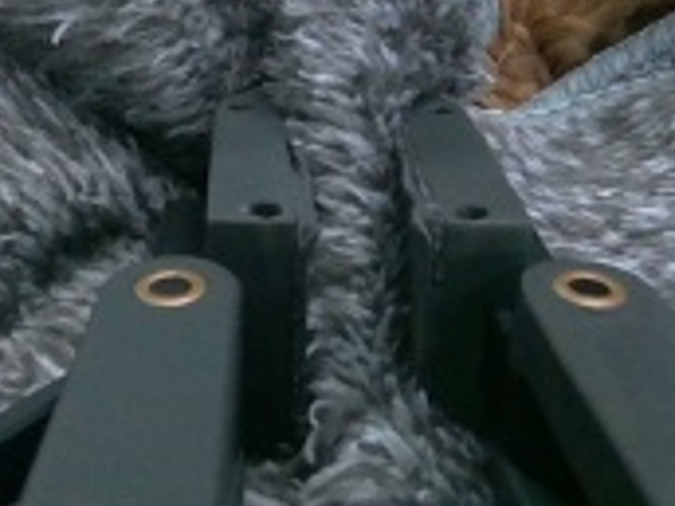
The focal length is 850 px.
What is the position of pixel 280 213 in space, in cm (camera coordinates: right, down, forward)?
(-0.6, -0.4, 8.4)

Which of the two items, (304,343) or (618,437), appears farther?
(304,343)

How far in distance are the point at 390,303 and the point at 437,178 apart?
0.048ft

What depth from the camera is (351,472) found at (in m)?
0.084

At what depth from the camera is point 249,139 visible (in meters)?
0.097

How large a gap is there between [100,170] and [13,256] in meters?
0.015

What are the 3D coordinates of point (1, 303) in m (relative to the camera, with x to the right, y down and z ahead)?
(-0.038, 0.006, 0.096)

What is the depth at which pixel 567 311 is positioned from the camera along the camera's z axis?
75 mm

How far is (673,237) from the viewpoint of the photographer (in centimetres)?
11.0

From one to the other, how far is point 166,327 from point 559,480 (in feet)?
0.119

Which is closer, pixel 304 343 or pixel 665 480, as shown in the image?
pixel 665 480

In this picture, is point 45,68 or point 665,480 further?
point 45,68

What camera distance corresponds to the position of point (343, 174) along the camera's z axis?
0.099m

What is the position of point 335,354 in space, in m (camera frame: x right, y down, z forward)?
(0.000, 0.011, 0.091)

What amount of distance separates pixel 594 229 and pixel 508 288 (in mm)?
31

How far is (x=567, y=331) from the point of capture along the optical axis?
0.240 ft

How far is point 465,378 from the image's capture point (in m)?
0.089

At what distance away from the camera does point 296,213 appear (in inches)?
3.30

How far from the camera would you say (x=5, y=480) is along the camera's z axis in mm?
71

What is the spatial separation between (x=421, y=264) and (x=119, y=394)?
0.037 meters

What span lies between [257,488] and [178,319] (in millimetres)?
22
